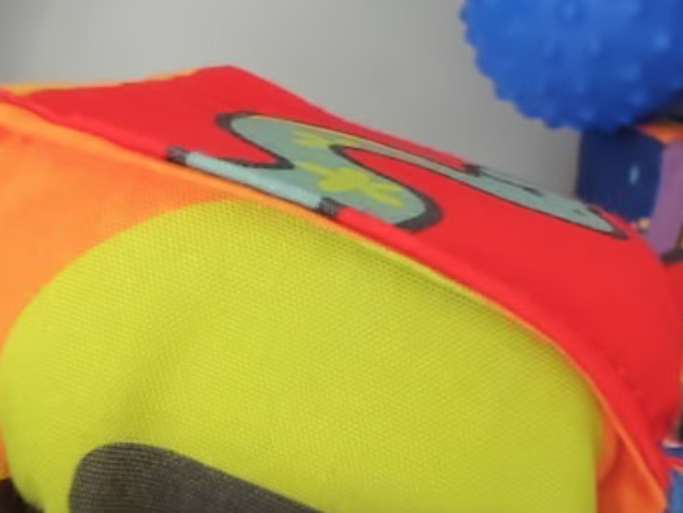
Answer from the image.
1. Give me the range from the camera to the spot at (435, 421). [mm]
82 millimetres
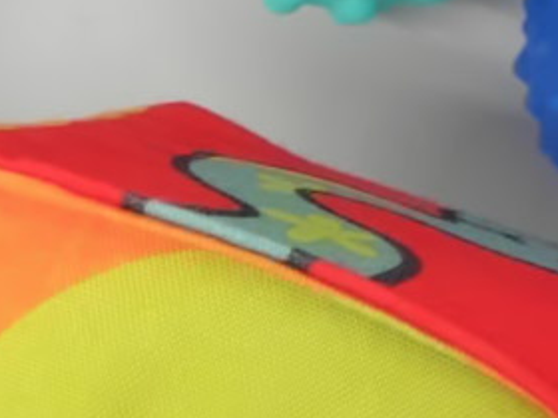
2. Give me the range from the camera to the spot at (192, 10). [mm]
241 millimetres
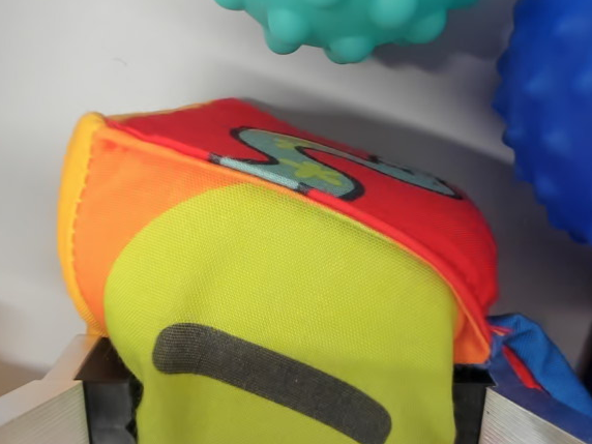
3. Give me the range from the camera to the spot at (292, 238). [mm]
87 millimetres
